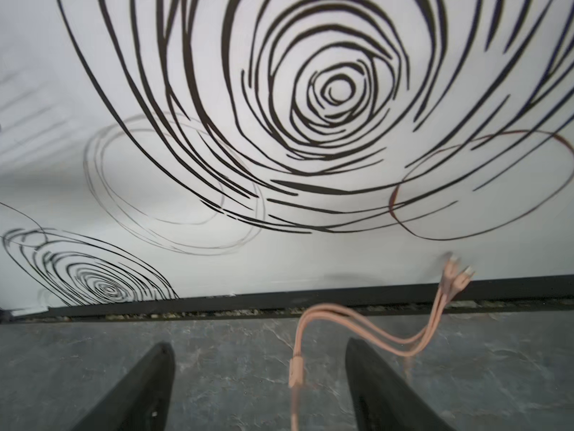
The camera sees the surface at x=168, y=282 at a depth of 39 cm.
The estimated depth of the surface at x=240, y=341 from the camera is 32 cm.
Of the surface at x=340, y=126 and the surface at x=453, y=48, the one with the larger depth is the surface at x=340, y=126.
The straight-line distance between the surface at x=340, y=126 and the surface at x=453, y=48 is 7 cm.
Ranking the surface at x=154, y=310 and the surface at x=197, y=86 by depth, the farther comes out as the surface at x=154, y=310.
